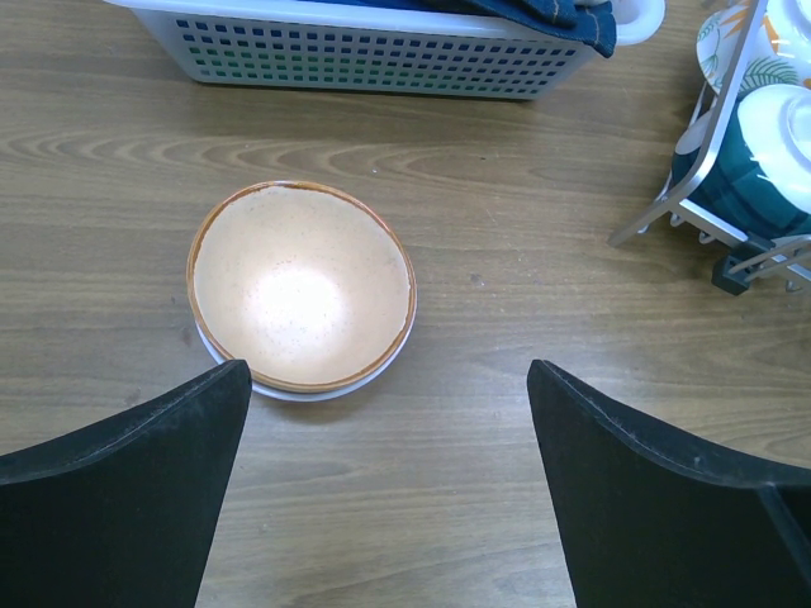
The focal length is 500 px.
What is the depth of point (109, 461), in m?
0.081
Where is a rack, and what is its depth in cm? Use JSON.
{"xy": [755, 259], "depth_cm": 29.0}
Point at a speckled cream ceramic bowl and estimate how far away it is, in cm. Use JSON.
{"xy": [302, 288], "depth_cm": 29.9}
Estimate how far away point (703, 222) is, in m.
0.313
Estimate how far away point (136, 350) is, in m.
0.298
